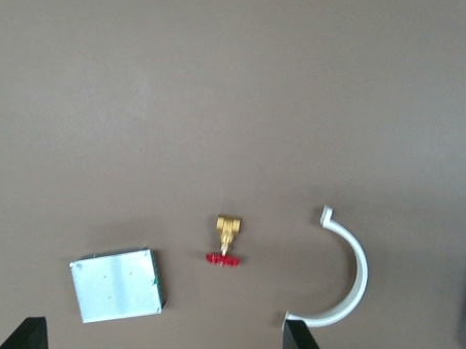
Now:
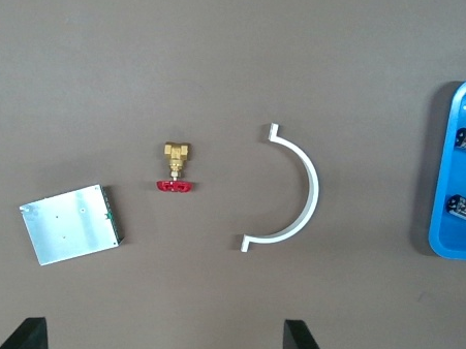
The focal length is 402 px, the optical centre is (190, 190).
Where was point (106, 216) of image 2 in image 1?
[153, 282]
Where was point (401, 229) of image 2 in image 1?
[449, 325]
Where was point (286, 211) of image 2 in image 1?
[331, 294]
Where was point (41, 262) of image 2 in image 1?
[84, 319]
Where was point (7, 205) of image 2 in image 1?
[58, 260]
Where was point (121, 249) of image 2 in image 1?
[163, 315]
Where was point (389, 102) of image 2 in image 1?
[445, 197]
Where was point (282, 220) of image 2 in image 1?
[326, 302]
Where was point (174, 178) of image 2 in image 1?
[223, 251]
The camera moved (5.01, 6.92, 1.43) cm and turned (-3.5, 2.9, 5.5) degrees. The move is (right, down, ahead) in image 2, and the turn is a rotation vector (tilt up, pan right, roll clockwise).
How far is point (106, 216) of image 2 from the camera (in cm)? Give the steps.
Match in image 1: (153, 282)
Lens distortion: small
Corrected for the turn = (153, 282) rotated by (3.5, -2.9, -5.5) degrees = (141, 261)
Disparity in y = 261 - 216 = 45 px
Pixels from centre = 261 - 190 = 71 px
Depth = (focal length · move down - pixels from centre · move ahead) / disparity = (402 · 6.92 - 71 · 1.43) / 45 = (2781.84 - 101.53) / 45 = 2680.31 / 45 = 59.6 cm
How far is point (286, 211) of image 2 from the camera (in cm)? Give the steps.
Match in image 1: (331, 294)
Lens distortion: small
Corrected for the turn = (331, 294) rotated by (3.5, -2.9, -5.5) degrees = (315, 254)
Disparity in y = 254 - 211 = 43 px
Pixels from centre = 254 - 190 = 64 px
Depth = (focal length · move down - pixels from centre · move ahead) / disparity = (402 · 6.92 - 64 · 1.43) / 43 = (2781.84 - 91.52) / 43 = 2690.32 / 43 = 62.6 cm
